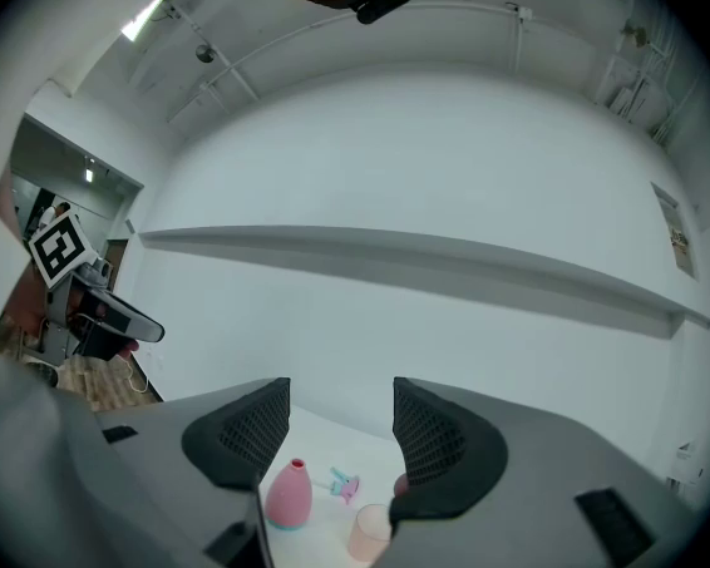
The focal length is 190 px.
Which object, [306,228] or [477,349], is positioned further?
[306,228]

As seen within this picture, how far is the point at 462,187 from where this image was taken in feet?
2.03

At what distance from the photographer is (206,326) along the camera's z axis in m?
0.98

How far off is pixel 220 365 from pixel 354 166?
4.096 ft

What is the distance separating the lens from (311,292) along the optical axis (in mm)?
825

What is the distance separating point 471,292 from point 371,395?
0.53 m

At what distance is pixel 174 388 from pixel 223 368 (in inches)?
27.15

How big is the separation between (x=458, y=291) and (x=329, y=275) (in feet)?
1.72

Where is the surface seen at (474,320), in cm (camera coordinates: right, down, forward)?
(43.4, 13.0, 63.1)

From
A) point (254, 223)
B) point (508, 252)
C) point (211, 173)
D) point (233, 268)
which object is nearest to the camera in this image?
point (508, 252)

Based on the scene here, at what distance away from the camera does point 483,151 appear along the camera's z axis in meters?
0.63

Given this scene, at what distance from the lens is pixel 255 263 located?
964mm

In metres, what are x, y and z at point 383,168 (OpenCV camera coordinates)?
(0.122, -0.479, 0.726)

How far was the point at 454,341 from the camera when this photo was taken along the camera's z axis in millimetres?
633

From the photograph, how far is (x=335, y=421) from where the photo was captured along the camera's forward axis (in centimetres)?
65.5

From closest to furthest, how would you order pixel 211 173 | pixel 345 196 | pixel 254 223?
pixel 345 196, pixel 254 223, pixel 211 173

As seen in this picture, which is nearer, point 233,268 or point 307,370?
point 307,370

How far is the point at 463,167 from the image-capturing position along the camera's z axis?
63.8 centimetres

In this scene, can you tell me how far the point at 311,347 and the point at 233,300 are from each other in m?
0.56

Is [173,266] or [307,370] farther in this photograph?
[173,266]

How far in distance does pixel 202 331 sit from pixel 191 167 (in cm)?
176.5

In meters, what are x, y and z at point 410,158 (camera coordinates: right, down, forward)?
(0.238, -0.522, 0.706)

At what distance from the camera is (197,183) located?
48.38 inches
